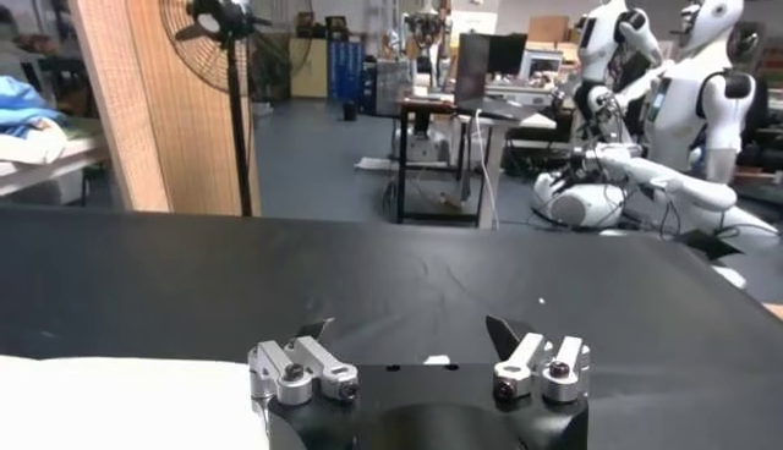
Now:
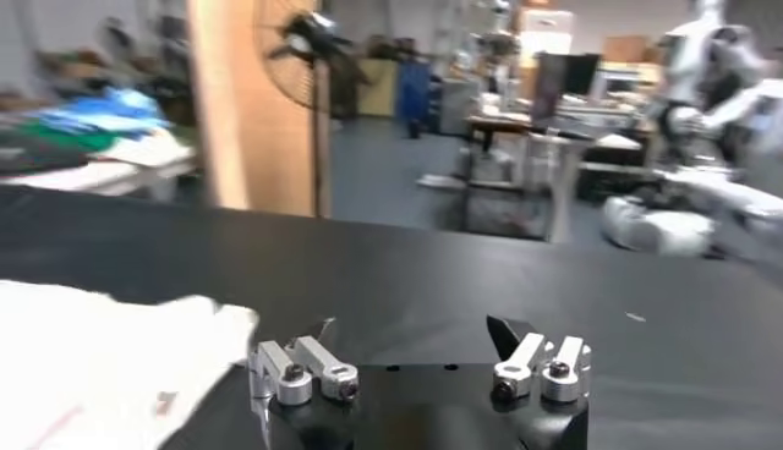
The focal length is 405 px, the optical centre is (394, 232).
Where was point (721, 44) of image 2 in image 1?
[629, 27]
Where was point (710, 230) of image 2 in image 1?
[622, 199]
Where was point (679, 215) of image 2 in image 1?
[598, 188]
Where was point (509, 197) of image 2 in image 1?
[445, 177]
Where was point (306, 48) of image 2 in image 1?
[215, 27]
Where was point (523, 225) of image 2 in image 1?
[458, 205]
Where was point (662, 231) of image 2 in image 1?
[584, 203]
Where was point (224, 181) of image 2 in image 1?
[135, 175]
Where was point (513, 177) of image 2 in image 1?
[448, 157]
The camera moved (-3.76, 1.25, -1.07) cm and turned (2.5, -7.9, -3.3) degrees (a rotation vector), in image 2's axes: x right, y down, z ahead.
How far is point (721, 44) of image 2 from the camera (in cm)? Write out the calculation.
Match in image 1: (629, 27)
Lens distortion: small
Corrected for the turn = (629, 27) rotated by (-2.5, 7.9, 3.3) degrees = (717, 46)
Parallax in x = 717 − 721 = -4 px, too small to triangulate
Depth by eye ≈ 196.0 cm
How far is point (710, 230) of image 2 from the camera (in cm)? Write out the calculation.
Match in image 1: (622, 199)
Lens distortion: small
Corrected for the turn = (622, 199) rotated by (-2.5, 7.9, 3.3) degrees = (703, 231)
Parallax in x = 703 − 710 = -7 px, too small to triangulate
Depth by eye ≈ 230.8 cm
